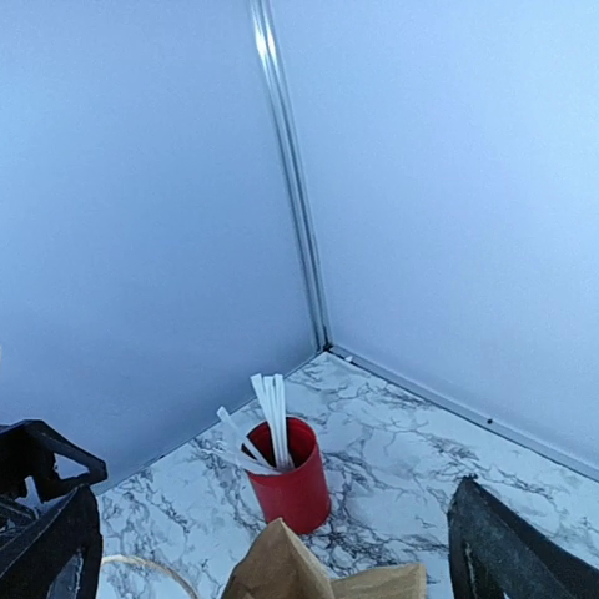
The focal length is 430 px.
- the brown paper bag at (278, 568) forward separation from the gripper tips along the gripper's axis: 9.5 centimetres
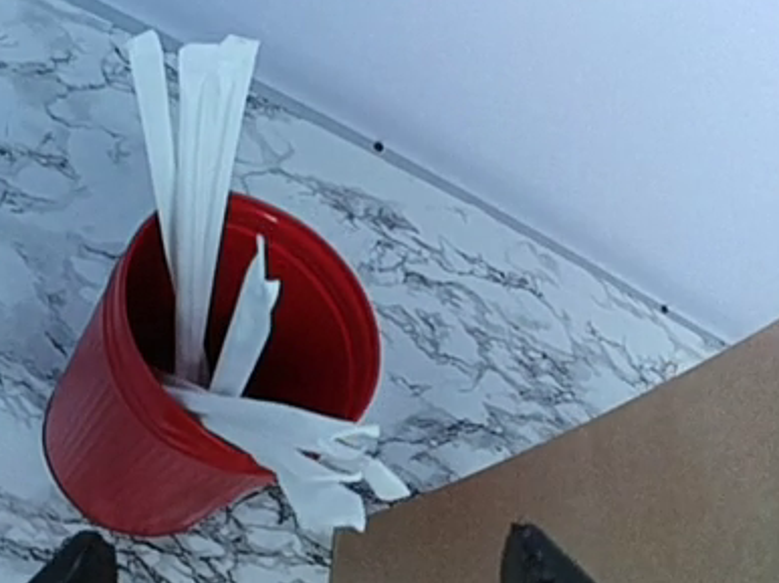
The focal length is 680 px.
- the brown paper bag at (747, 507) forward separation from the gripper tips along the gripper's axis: 5.0 centimetres
